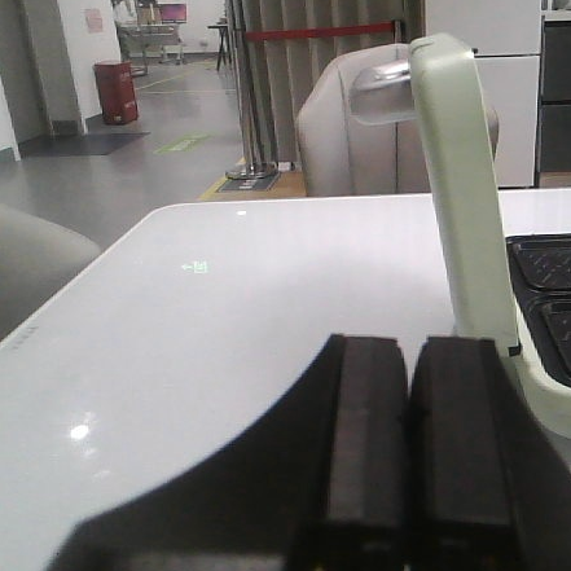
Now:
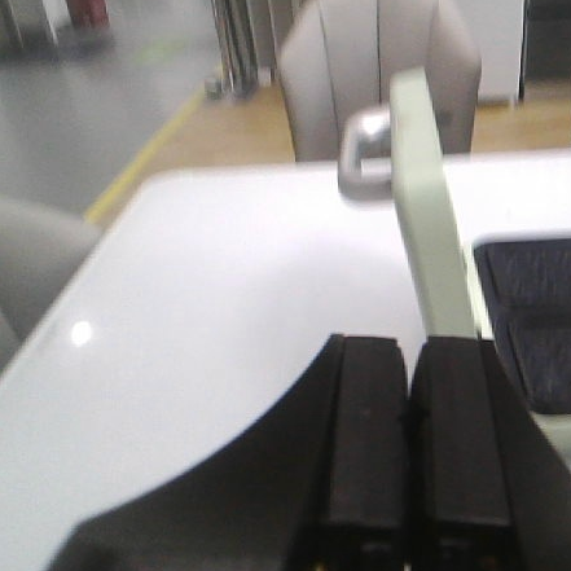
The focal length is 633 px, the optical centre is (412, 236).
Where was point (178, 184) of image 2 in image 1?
[187, 211]
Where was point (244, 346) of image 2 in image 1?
[243, 347]
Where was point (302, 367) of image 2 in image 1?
[306, 366]
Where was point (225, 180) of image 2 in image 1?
[236, 208]
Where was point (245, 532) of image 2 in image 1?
on the gripper
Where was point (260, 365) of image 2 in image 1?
[260, 365]
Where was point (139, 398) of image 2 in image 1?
[120, 395]
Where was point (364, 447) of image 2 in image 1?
on the gripper
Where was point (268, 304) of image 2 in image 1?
[273, 310]
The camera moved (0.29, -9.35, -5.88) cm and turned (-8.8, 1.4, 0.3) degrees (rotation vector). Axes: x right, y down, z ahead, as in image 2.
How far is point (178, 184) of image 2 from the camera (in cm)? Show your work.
Match in image 1: (187, 211)
Lens distortion: small
With the camera's turn undone = (187, 211) rotated by (8.8, -1.4, -0.3) degrees = (165, 113)
Disparity in y = 113 - 184 = -71 px
Pixels from centre = 113 - 236 = -123 px
Depth = (focal length * move down - pixels from centre * move ahead) / disparity = (633 * (-9.35) - (-123) * (-5.88)) / (-71) = (-5918.55 - 723.24) / (-71) = -6641.79 / (-71) = 93.5 cm
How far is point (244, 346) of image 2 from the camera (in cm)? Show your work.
Match in image 1: (243, 347)
Lens distortion: small
With the camera's turn undone = (243, 347) rotated by (8.8, -1.4, -0.3) degrees = (229, 250)
Disparity in y = 250 - 346 = -96 px
Pixels from centre = 250 - 236 = 14 px
Depth = (focal length * move down - pixels from centre * move ahead) / disparity = (633 * (-9.35) - 14 * (-5.88)) / (-96) = (-5918.55 - (-82.32)) / (-96) = -5836.23 / (-96) = 60.8 cm
